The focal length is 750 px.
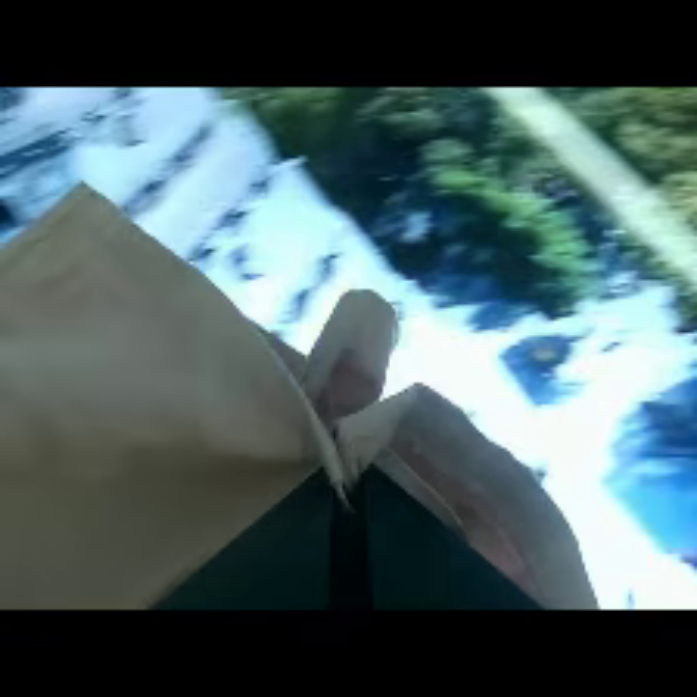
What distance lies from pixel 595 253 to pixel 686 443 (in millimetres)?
91

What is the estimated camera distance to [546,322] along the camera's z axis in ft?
1.041

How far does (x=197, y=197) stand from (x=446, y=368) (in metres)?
0.143

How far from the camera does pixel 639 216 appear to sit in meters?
0.338

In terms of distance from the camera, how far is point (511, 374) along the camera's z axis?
1.011 ft

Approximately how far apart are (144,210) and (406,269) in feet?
0.412

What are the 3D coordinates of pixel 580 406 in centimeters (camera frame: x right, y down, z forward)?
(10.3, 1.9, 30.1)

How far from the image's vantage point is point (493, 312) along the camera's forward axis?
32.0 centimetres

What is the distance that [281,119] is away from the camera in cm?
37.0

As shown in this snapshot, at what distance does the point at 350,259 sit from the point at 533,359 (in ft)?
0.298

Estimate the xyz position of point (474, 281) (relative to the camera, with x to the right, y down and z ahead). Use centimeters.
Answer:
(6.5, -3.4, 32.7)

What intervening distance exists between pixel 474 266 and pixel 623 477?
0.108 meters

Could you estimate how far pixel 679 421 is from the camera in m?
0.297

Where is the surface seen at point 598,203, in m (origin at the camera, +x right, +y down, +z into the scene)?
(0.125, -0.071, 0.341)

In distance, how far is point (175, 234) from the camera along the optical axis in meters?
0.344

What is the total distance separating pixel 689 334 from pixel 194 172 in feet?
0.766

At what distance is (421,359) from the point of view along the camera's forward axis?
313 millimetres

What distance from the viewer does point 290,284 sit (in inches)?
13.02
